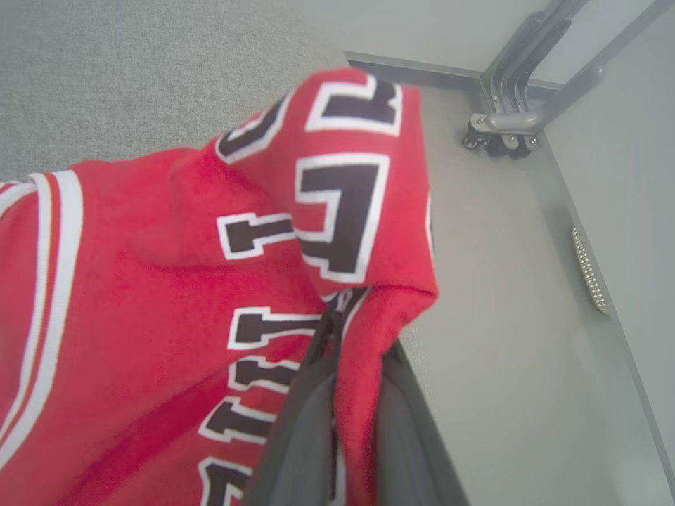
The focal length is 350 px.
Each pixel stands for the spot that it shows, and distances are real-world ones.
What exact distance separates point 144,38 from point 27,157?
119 mm

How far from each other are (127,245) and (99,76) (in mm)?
172

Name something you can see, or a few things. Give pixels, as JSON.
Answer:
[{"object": "garment", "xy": [145, 281]}, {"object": "grey floor", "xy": [518, 316]}]

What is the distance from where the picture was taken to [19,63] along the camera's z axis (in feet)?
0.687

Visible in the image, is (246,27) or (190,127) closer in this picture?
(190,127)

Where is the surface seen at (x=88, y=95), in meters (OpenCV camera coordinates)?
(-0.154, -0.098, 0.214)

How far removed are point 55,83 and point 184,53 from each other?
0.277 feet

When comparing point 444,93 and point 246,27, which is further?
point 444,93

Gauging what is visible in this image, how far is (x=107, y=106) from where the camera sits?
0.706ft

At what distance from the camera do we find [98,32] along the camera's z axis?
9.30 inches

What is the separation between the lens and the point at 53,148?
0.643 feet

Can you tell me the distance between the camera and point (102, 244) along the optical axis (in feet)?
0.395

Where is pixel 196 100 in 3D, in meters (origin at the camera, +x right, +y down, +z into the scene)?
(-0.096, -0.104, 0.237)

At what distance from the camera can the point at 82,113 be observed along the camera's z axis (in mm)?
209

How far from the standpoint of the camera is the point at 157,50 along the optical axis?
0.800 feet

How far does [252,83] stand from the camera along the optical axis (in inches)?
10.19

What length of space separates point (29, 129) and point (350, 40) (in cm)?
64.4

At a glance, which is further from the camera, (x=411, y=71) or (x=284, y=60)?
(x=411, y=71)
